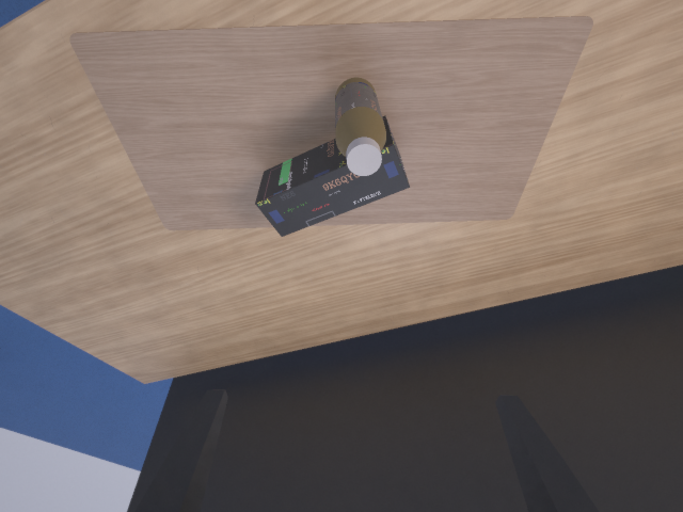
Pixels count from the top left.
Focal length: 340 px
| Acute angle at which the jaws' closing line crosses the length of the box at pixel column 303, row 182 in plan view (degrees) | 26 degrees |
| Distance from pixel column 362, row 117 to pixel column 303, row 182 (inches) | 4.2 inches |
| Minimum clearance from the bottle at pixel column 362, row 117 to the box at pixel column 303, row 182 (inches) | 0.3 inches |
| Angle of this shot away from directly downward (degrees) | 45 degrees |
